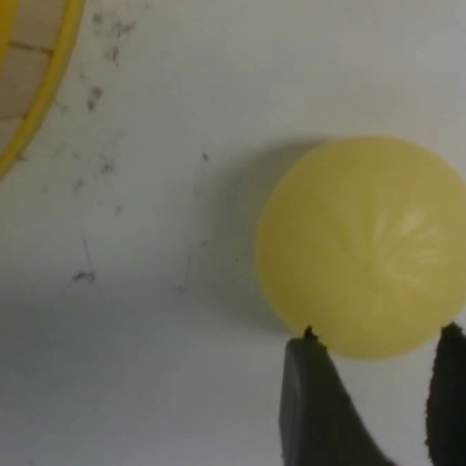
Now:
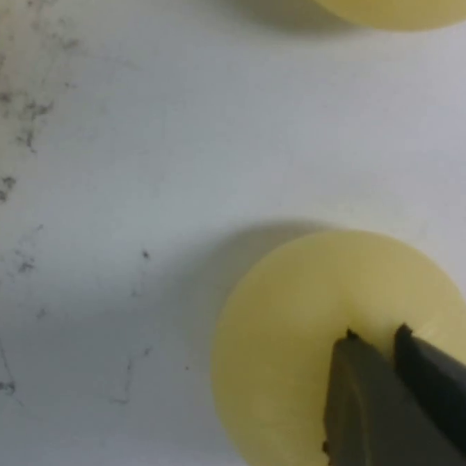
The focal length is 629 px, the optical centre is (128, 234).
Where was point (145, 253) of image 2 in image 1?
[204, 155]
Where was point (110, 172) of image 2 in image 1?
[179, 85]
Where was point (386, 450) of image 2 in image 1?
on the gripper
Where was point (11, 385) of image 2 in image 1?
[91, 275]
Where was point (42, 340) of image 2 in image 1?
[120, 232]
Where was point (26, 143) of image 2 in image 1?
[112, 58]
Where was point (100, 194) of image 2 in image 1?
[171, 104]
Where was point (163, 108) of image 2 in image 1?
[225, 29]
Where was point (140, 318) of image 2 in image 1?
[203, 211]
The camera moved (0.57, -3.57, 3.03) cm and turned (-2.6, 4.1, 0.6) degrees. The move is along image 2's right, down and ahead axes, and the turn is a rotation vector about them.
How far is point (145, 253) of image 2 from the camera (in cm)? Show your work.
Same point in image 1: (204, 155)
Lens distortion: small
With the camera's turn undone = (204, 155) rotated by (2.6, -4.1, -0.6) degrees = (158, 126)
Parallax in y = 126 − 253 = -127 px
Pixels from centre = 126 − 234 = -108 px
Depth = (focal length × move down − pixels from centre × move ahead) ÷ parallax = (629 × (-3.57) − (-108) × 3.03) ÷ (-127) = (-2245.53 − (-327.24)) ÷ (-127) = -1918.29 ÷ (-127) = 15.1 cm
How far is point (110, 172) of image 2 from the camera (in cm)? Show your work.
Same point in image 1: (179, 85)
Lens distortion: small
With the camera's turn undone = (179, 85) rotated by (2.6, -4.1, -0.6) degrees = (132, 55)
Parallax in y = 55 − 172 = -117 px
Pixels from centre = 55 − 234 = -179 px
Depth = (focal length × move down − pixels from centre × move ahead) ÷ parallax = (629 × (-3.57) − (-179) × 3.03) ÷ (-117) = (-2245.53 − (-542.37)) ÷ (-117) = -1703.16 ÷ (-117) = 14.6 cm
